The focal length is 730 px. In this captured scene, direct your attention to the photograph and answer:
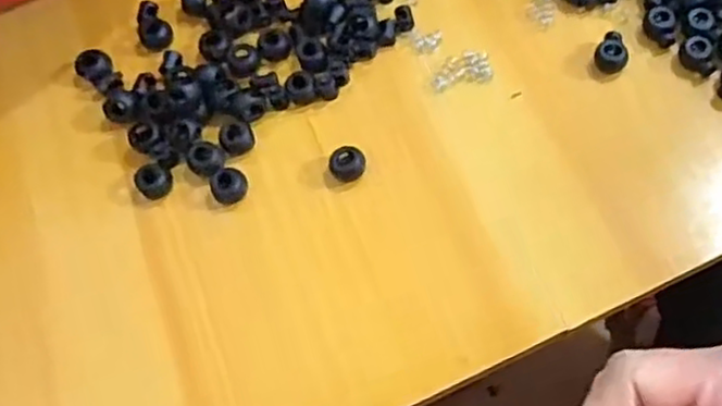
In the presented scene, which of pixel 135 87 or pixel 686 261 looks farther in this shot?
pixel 135 87

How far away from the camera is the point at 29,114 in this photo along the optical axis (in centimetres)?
42.7

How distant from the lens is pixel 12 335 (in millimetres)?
375

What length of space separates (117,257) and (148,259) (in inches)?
0.61

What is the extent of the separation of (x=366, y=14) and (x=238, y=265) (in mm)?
151

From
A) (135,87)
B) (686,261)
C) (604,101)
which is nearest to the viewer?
(686,261)

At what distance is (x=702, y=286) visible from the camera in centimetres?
37.9

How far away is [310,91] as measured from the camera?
392mm

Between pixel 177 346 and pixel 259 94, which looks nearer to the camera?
pixel 177 346

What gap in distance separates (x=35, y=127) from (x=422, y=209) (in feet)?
0.704

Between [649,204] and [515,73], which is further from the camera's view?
[515,73]

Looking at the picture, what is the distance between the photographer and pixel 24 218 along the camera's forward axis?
402 mm

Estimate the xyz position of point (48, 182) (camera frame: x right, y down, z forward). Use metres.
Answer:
(-0.157, -0.011, 0.409)

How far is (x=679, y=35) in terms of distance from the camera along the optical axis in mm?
367

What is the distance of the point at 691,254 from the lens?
0.330 metres

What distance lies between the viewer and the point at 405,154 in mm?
375

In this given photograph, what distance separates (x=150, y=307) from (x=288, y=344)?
70mm

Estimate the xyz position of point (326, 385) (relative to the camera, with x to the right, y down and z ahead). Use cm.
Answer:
(-1.3, 8.1, 33.5)

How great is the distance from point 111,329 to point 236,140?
107 mm

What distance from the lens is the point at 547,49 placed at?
0.384 meters

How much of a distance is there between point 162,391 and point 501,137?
199 millimetres

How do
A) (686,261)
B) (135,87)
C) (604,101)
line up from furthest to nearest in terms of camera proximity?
(135,87) > (604,101) > (686,261)

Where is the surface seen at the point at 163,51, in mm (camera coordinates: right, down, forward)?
(-105, -83, 421)
